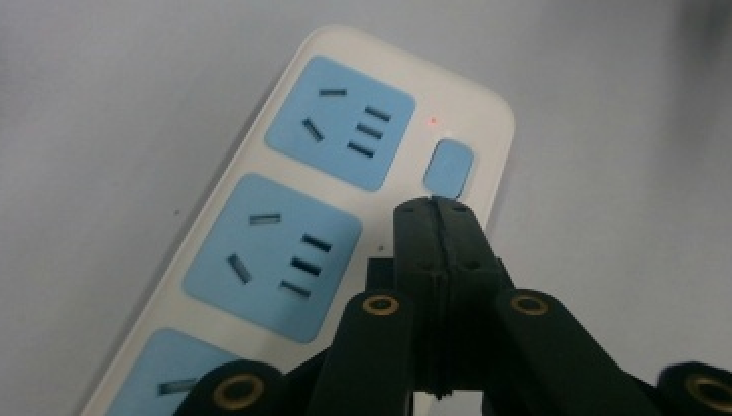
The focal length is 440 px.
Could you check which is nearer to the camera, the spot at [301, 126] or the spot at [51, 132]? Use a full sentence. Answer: Of the spot at [301, 126] and the spot at [51, 132], nearest the camera position is the spot at [301, 126].
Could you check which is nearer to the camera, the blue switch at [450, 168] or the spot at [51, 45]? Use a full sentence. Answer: Of the blue switch at [450, 168] and the spot at [51, 45], nearest the camera position is the blue switch at [450, 168].
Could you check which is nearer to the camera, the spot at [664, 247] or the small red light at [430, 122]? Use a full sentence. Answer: Of the spot at [664, 247] and the small red light at [430, 122], nearest the camera position is the small red light at [430, 122].
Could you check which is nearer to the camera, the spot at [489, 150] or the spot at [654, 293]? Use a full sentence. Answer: Of the spot at [489, 150] and the spot at [654, 293], nearest the camera position is the spot at [489, 150].
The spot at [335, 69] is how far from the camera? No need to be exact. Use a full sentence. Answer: Seen from the camera, the spot at [335, 69] lies at a depth of 13cm.
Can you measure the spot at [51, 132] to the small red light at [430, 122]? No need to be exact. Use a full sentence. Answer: A straight line from the spot at [51, 132] to the small red light at [430, 122] would be 12cm long.
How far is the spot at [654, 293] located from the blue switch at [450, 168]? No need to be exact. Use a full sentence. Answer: Taking depth into account, the spot at [654, 293] and the blue switch at [450, 168] are 9cm apart.
